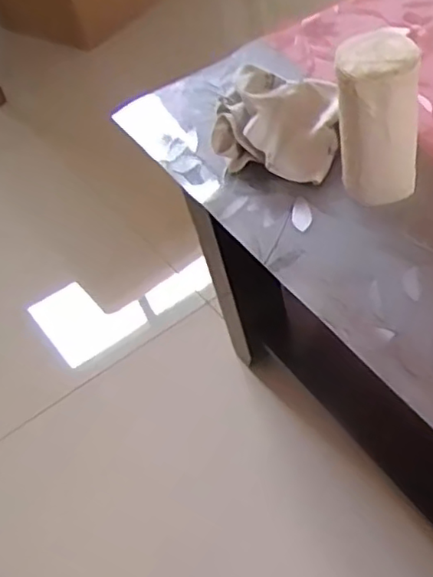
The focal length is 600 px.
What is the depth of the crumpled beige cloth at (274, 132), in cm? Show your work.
Opposite edges: (210, 139), (339, 139)
Real size ≈ 12.7 cm
Size in the image = 339 - 210 = 129 px
Distance = focal length · real size / size in the image = 600 · 12.7 / 129 = 59.1 cm
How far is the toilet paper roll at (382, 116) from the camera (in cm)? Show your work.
Opposite edges: (377, 29), (377, 205)
Real size ≈ 15.2 cm
Size in the image = 205 - 29 = 176 px
Distance = focal length · real size / size in the image = 600 · 15.2 / 176 = 51.8 cm
